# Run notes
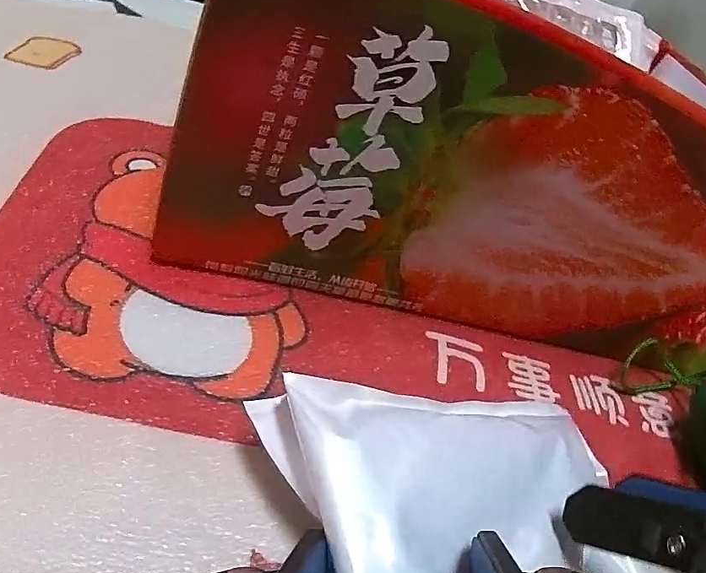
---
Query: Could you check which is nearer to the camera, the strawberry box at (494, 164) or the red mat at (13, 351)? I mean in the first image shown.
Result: The red mat.
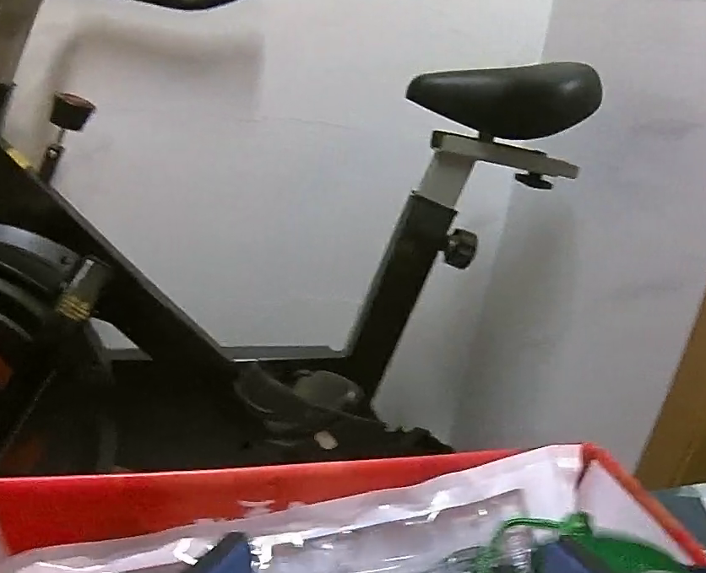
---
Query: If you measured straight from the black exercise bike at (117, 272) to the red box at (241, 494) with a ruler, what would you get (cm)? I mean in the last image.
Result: 58.0 cm.
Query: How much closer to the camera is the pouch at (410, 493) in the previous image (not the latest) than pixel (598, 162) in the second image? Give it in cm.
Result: 72.1 cm.
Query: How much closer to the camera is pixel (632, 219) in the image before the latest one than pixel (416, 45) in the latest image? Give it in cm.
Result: 78.1 cm.
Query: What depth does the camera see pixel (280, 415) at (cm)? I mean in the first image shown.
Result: 18.5 cm.
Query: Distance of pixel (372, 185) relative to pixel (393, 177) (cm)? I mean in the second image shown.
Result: 3.8 cm.
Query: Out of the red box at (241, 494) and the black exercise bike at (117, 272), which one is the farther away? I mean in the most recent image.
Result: The black exercise bike.
